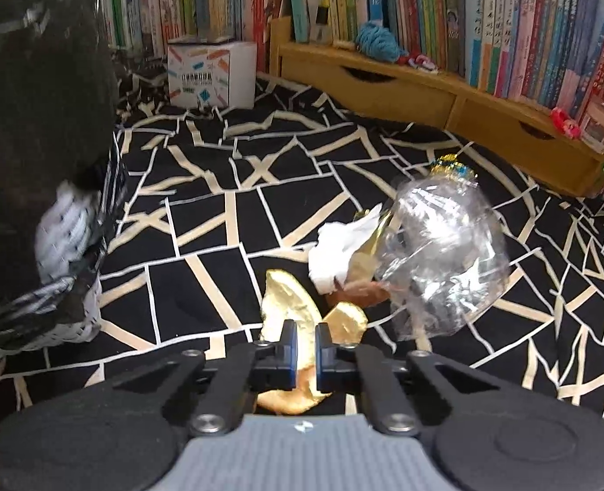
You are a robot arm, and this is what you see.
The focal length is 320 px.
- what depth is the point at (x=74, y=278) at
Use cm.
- Roughly 13.1 centimeters.
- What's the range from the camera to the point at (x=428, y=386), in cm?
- Roughly 6.9 centimeters.
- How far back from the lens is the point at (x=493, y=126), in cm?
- Roughly 36.2 centimeters.
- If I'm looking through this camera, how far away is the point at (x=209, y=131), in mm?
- Roughly 363 millimeters.
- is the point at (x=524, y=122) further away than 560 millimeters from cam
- No.
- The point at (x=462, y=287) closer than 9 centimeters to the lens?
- No.
